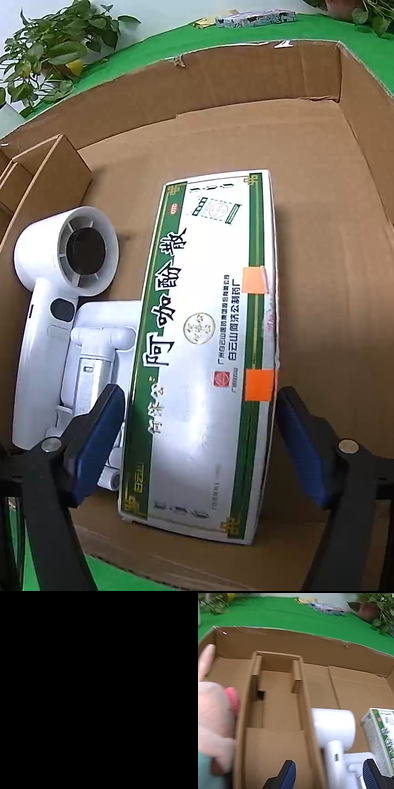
From this vantage point, how far off is pixel (255, 692) (m)?
0.241
Which of pixel (378, 785) or pixel (348, 651) is the shorter distance from the camera?
pixel (378, 785)
I'm trying to tell which is farther from the camera, pixel (243, 617) or pixel (376, 666).
pixel (243, 617)
what depth is pixel (279, 696) at
(in m)
0.252
Depth estimate for pixel (379, 636), please. (in m)
0.712
